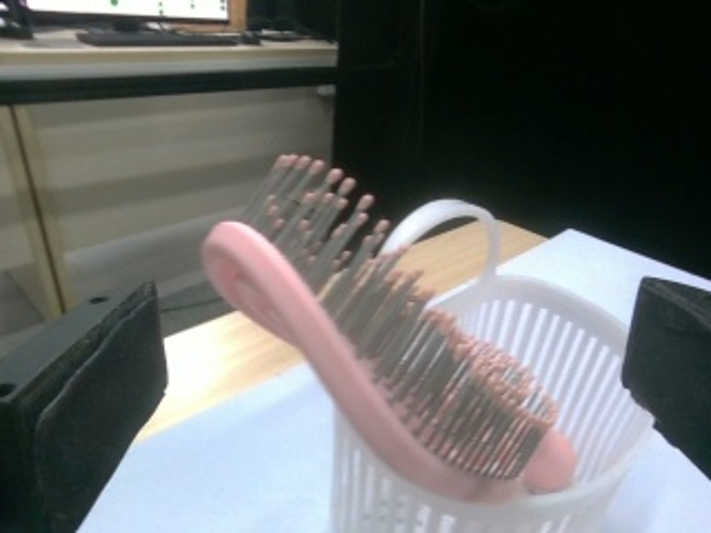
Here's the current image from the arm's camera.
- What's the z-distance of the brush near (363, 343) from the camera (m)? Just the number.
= 0.09
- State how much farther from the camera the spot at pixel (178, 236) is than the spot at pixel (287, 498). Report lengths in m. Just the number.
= 1.39
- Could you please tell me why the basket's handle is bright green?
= The basket's handle is actually white.
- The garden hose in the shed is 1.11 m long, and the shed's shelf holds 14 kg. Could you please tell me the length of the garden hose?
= It is 1.11 m long.
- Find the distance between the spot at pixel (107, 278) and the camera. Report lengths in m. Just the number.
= 1.49
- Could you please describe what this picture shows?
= A pink hairbrush rests in a white slatted basket on a partly covered wooden table, between two dark gripper jaws, with a desk in the background.
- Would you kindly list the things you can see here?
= I can see a pink hairbrush, a white plastic basket, dark gripper jaws, a white sheet on a wooden table, and a desk with a screen and a keyboard.
